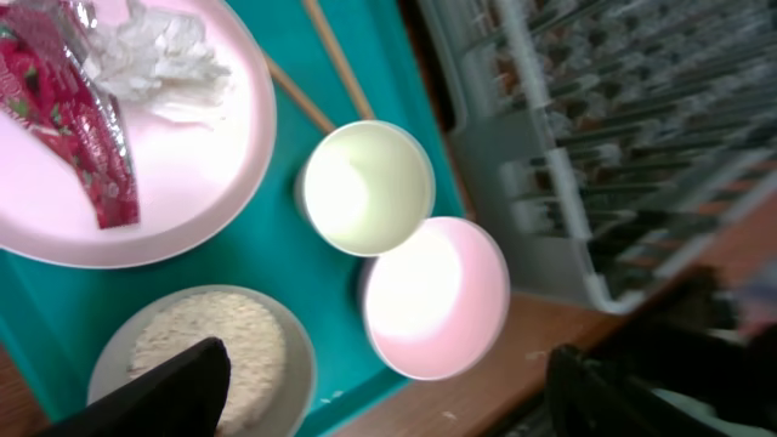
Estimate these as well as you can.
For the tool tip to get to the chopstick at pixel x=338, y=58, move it 1.5 in to the left, 2.0 in up and 9.7 in forward.
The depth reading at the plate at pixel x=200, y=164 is 10.2 in.
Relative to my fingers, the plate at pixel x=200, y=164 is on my left.
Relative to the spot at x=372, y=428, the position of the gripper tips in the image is higher.
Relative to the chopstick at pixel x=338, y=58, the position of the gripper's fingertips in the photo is lower.
